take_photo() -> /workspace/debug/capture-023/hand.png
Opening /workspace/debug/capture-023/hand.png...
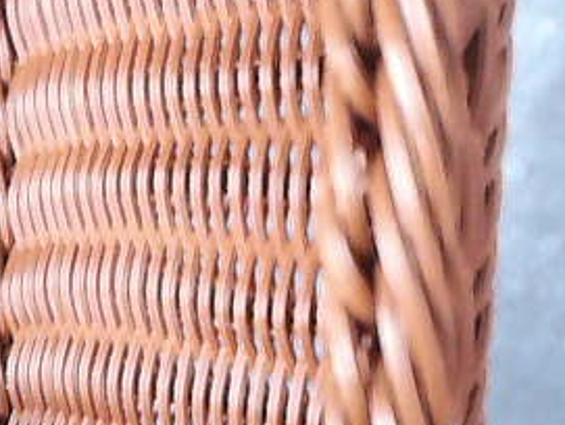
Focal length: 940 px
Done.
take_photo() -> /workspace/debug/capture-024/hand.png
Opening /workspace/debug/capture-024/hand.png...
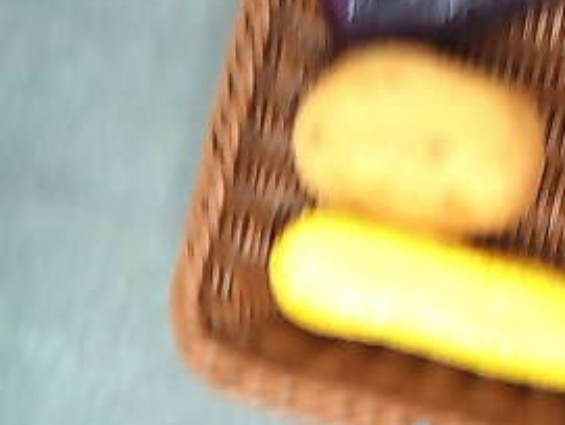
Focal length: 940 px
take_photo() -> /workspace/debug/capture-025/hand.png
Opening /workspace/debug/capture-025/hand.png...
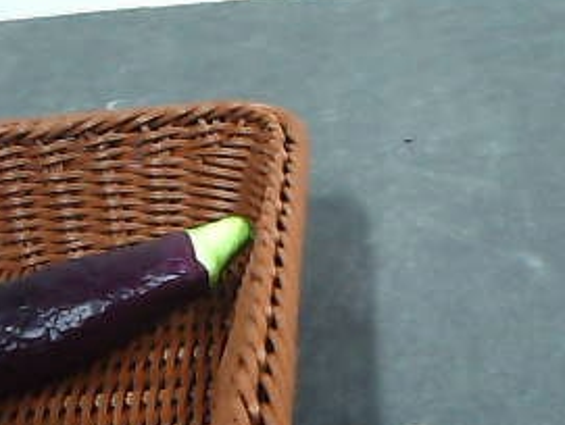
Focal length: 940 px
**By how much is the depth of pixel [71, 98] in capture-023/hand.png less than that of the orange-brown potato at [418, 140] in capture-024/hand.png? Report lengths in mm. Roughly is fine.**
107 millimeters

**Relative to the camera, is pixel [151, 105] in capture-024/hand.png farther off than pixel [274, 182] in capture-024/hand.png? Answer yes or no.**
Yes

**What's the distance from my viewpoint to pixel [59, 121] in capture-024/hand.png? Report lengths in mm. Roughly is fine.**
448 millimeters

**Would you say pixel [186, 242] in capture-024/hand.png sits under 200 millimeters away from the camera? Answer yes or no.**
No

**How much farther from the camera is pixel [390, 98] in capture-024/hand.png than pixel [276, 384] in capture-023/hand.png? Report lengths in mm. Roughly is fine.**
153 millimeters

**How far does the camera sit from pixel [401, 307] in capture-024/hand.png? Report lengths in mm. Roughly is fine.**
321 millimeters

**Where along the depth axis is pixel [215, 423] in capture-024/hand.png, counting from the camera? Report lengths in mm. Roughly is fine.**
395 millimeters

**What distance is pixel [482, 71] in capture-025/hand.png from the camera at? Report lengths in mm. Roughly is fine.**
558 millimeters

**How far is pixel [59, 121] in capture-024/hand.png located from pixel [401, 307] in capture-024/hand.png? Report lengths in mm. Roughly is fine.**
203 millimeters

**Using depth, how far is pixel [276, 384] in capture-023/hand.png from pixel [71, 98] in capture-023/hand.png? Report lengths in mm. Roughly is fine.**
78 millimeters

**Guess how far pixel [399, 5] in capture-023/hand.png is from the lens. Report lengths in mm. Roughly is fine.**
92 millimeters

